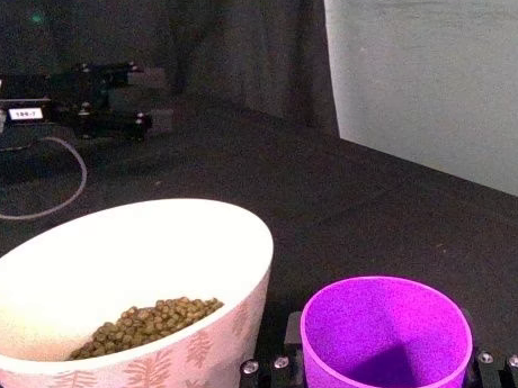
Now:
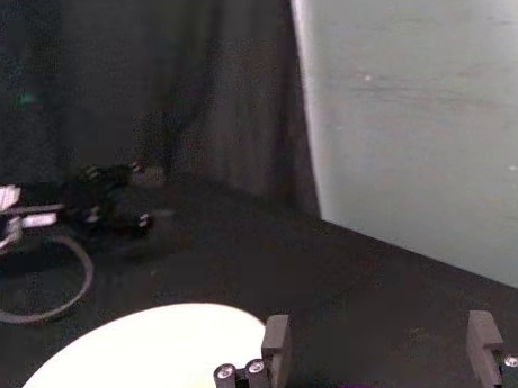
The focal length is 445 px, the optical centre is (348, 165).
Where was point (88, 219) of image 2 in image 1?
[78, 114]
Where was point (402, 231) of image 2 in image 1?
[424, 160]
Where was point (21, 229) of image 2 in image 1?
[5, 122]
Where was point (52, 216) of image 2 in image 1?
[38, 110]
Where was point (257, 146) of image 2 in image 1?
[273, 68]
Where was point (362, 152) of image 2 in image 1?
[384, 75]
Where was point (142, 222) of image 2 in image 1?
[138, 119]
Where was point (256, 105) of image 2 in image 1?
[272, 23]
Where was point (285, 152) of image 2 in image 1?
[303, 74]
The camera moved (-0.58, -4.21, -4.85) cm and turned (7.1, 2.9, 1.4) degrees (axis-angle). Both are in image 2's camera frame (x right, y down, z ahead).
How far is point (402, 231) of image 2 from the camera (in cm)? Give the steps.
In image 1: (424, 160)
Lens distortion: small
Corrected for the turn = (424, 160) rotated by (-7.1, -2.9, -1.4) degrees = (402, 214)
Shift in y = 214 - 231 = -17 px
Pixels from centre = 214 - 165 = 49 px
Depth = (focal length * move down - pixels from centre * move ahead) / shift = (445 * (-4.21) - 49 * (-4.85)) / (-17) = (-1873.45 - (-237.65)) / (-17) = -1635.8 / (-17) = 96.2 cm
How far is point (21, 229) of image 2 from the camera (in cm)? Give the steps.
In image 1: (5, 122)
Lens distortion: small
Corrected for the turn = (5, 122) rotated by (-7.1, -2.9, -1.4) degrees = (-32, 186)
Shift in x = -32 - 21 = -53 px
Pixels from centre = -32 - 348 = -380 px
Depth = (focal length * move right - pixels from centre * move ahead) / shift = (445 * (-0.58) - (-380) * (-4.85)) / (-53) = (-258.1 - 1843) / (-53) = -2101.1 / (-53) = 39.6 cm
